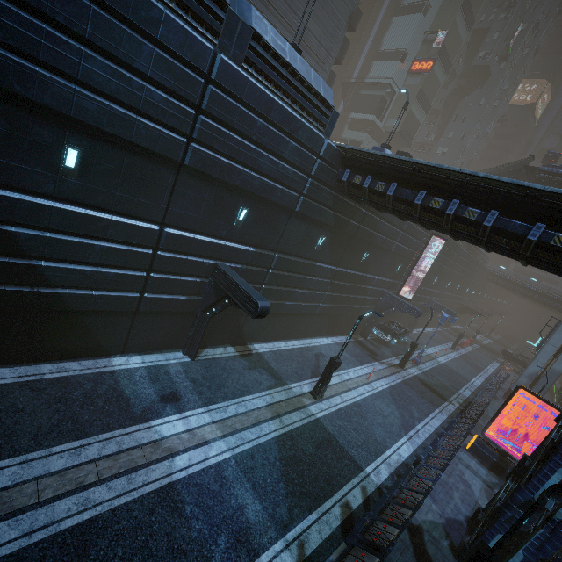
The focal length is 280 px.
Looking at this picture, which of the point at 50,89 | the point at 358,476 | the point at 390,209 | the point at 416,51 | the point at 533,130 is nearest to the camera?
the point at 50,89

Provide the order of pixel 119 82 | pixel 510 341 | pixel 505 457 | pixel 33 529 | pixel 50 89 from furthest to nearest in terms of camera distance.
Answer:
pixel 510 341 → pixel 505 457 → pixel 119 82 → pixel 50 89 → pixel 33 529

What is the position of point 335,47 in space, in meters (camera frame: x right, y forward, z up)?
(4.59, 23.52, 19.51)

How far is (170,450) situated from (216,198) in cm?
915

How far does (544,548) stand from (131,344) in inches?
614

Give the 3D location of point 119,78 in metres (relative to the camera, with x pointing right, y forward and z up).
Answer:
(-4.42, 7.70, 5.55)

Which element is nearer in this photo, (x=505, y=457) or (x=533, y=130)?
(x=505, y=457)

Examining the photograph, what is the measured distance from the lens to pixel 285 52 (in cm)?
1084

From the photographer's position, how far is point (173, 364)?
42.0 feet

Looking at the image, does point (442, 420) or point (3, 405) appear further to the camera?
point (442, 420)

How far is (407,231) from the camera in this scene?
22875 millimetres

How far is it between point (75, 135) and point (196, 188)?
12.5ft

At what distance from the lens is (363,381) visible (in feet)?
61.3

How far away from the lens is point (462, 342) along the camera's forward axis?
39.5m

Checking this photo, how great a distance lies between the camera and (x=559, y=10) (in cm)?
4997

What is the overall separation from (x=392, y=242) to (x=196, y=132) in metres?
17.2

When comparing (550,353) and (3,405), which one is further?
(550,353)

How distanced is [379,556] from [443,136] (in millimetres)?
64858

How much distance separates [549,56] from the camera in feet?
217

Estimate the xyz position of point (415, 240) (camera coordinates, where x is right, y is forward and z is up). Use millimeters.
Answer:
(11857, 24719, 3592)

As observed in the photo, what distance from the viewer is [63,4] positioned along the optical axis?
6500 millimetres

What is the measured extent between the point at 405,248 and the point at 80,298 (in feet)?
75.5

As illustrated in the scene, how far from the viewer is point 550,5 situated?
49625 millimetres
